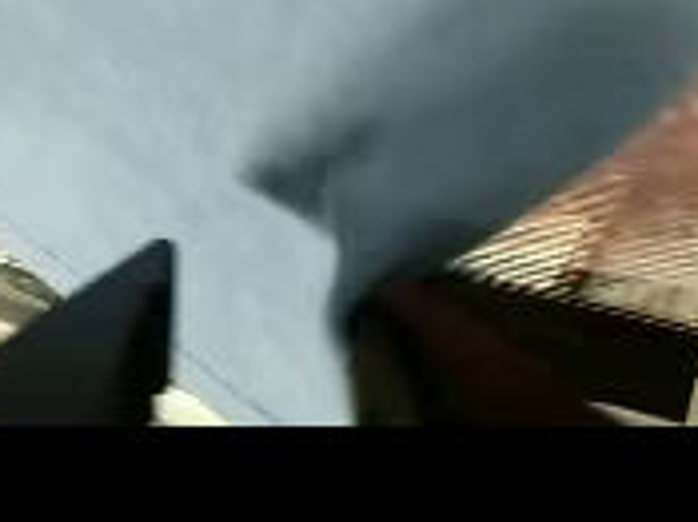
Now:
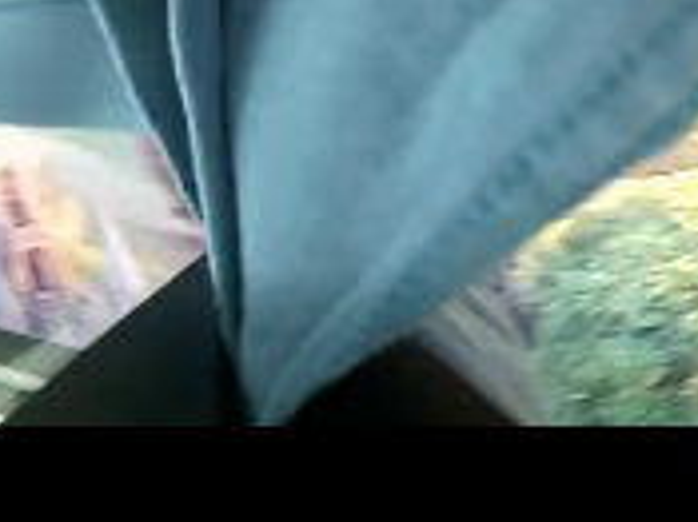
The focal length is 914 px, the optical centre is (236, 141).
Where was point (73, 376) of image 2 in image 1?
on the gripper
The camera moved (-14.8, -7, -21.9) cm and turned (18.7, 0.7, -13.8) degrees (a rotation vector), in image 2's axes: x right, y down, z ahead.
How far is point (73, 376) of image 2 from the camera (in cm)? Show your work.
In image 1: it moves with the camera, so can't triangulate
Depth by eye ≈ 13.4 cm
